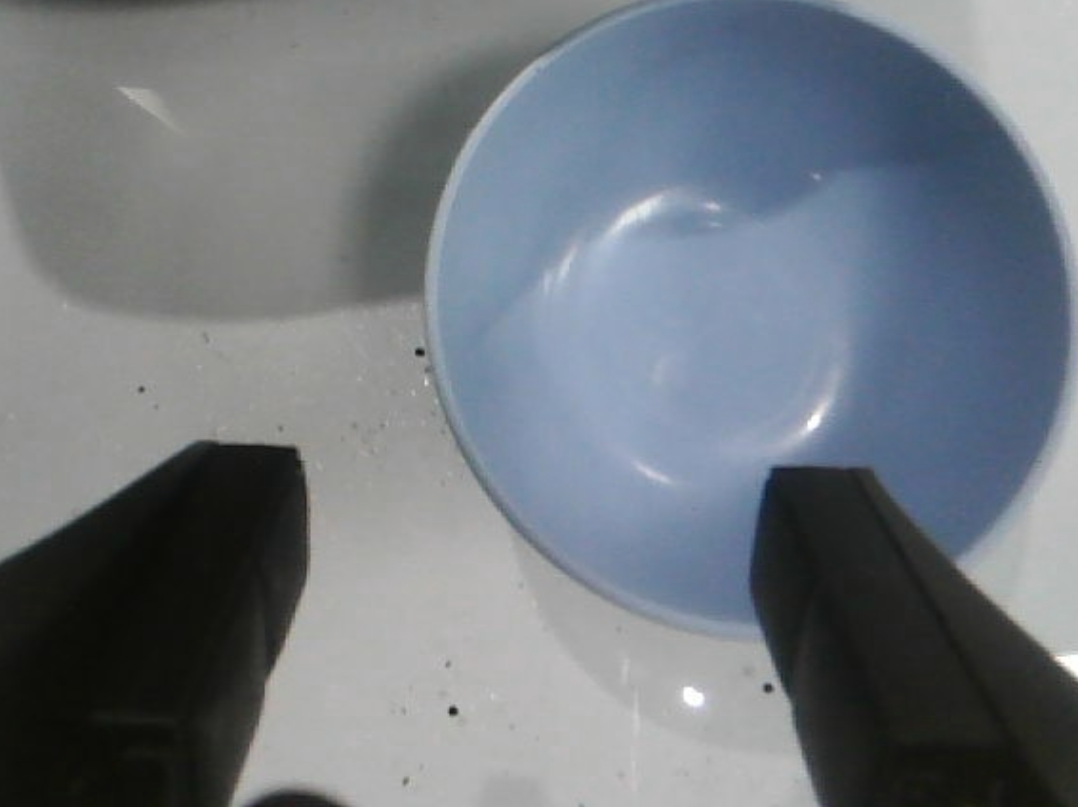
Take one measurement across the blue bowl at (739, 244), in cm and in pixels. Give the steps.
Physical size ≈ 13.5 cm
Opposite edges: (445, 410), (1043, 186)
Apparent size = √((1043 − 445)² + (410 − 186)²) = 639 px
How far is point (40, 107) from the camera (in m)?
0.272
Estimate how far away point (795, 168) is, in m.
0.244
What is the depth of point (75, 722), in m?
0.071
